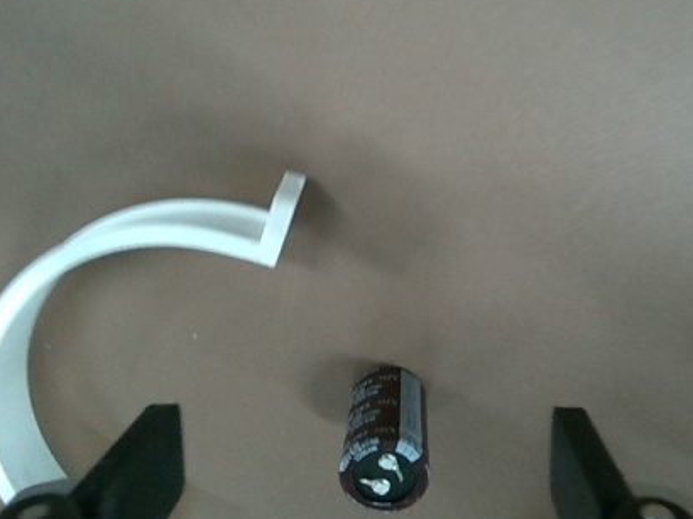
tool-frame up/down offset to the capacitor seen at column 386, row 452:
2cm down.
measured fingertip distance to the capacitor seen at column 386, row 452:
5cm.
